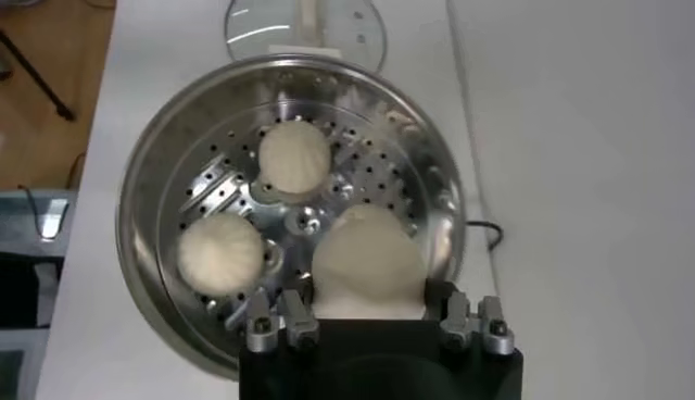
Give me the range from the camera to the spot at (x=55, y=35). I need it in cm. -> 137 cm
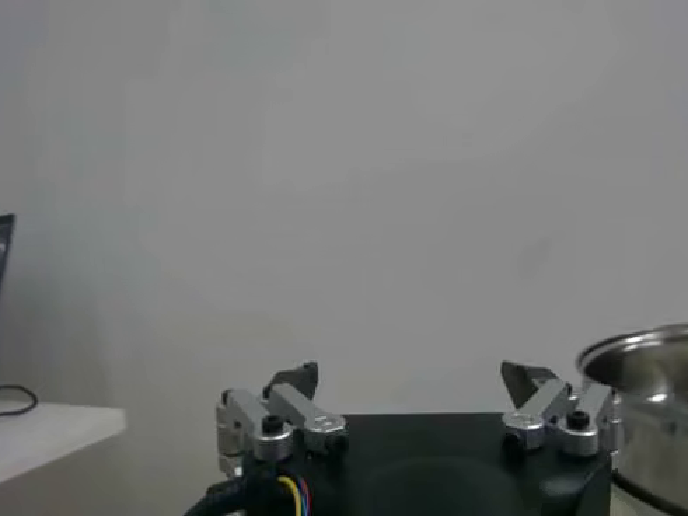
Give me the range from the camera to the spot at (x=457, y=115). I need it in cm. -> 66 cm
